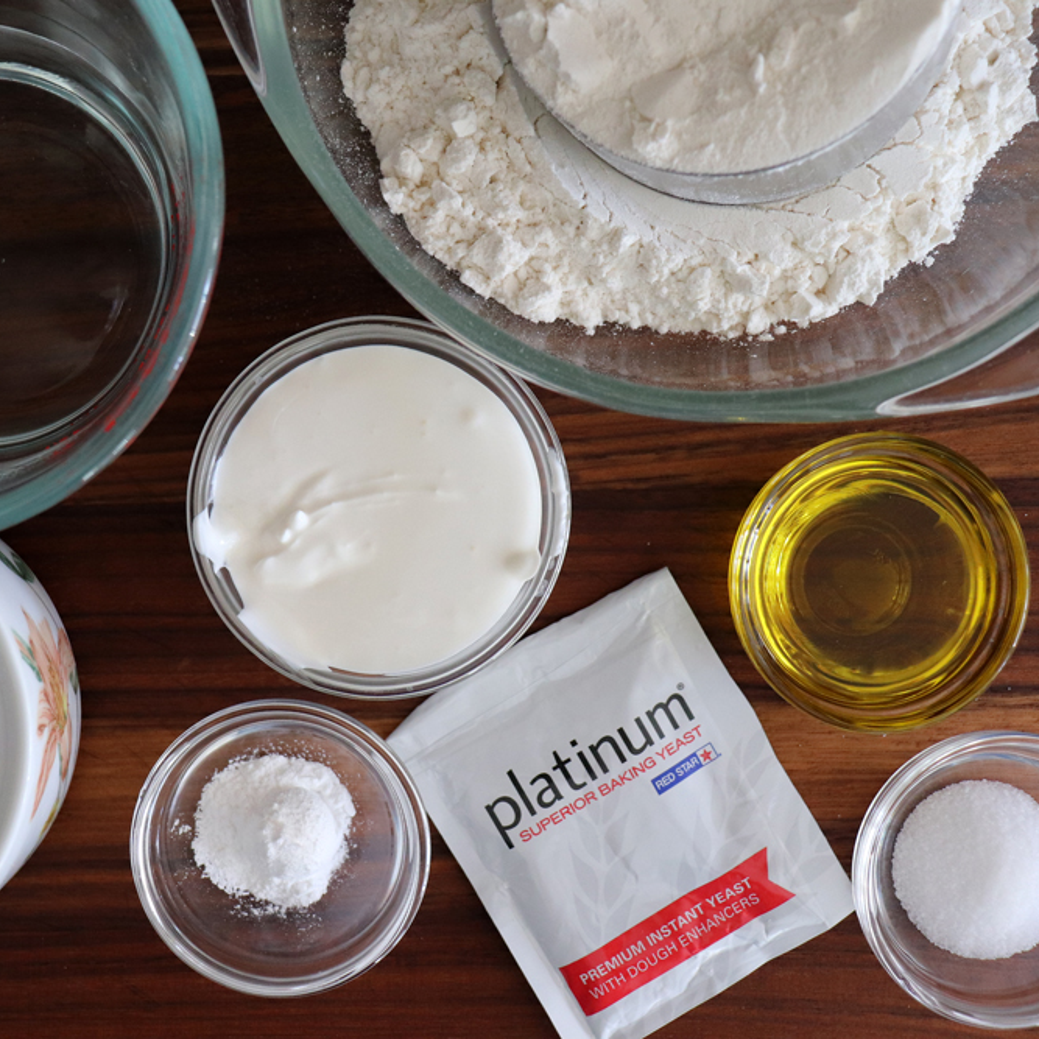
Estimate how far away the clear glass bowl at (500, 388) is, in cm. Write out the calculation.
Edges: (186, 508), (571, 508)
Real size ≈ 8.5 cm
Size in pixels = 571 − 186 = 385 px
Focal length ≈ 1800 px
Distance from the camera = focal length × real size ÷ size in pixels = 1800 × 8.5 ÷ 385 = 39.7 cm
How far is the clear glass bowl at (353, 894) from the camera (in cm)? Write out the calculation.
Edges: (130, 847), (429, 847)
Real size ≈ 6.8 cm
Size in pixels = 429 − 130 = 299 px
Distance from the camera = focal length × real size ÷ size in pixels = 1800 × 6.8 ÷ 299 = 40.9 cm
